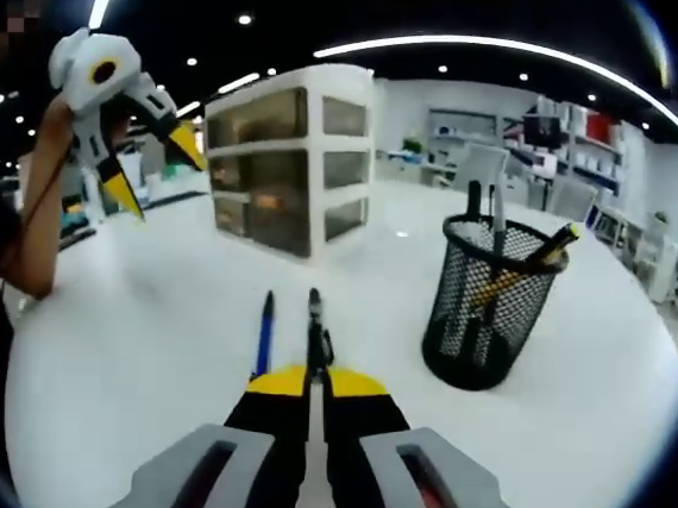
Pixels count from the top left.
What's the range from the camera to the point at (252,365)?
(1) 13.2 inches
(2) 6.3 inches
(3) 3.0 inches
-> 2
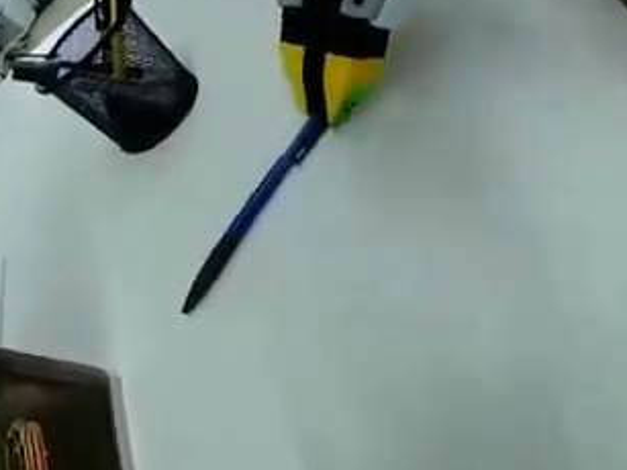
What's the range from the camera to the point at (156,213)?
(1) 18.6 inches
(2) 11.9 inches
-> 2
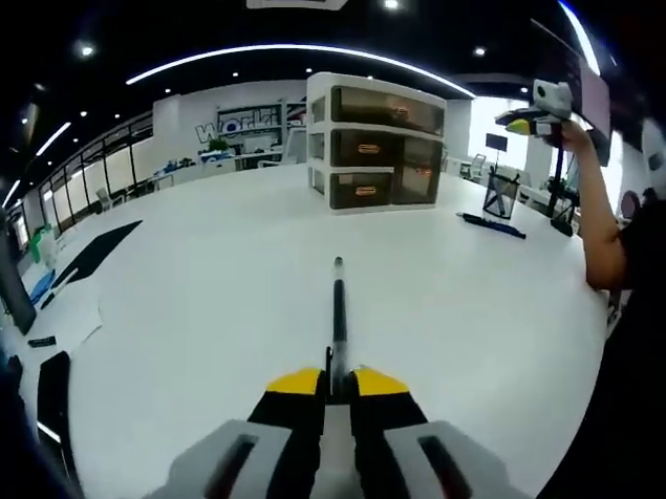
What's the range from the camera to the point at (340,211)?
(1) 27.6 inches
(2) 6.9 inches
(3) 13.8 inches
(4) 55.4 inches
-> 3
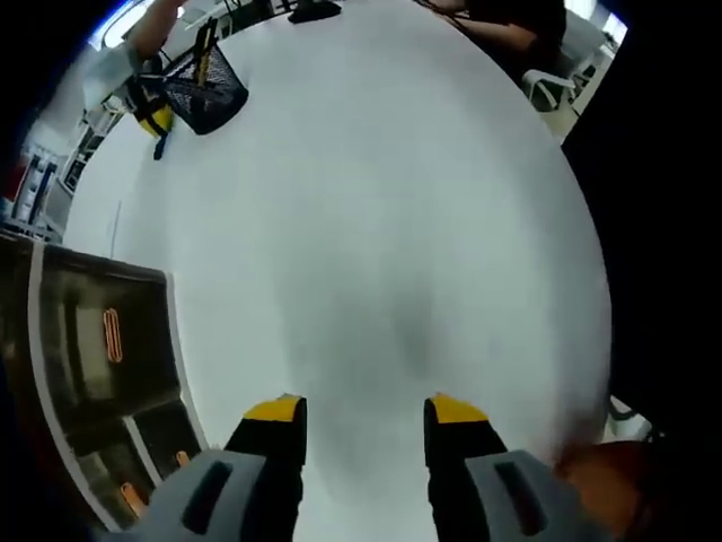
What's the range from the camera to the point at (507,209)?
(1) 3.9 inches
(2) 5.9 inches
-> 2
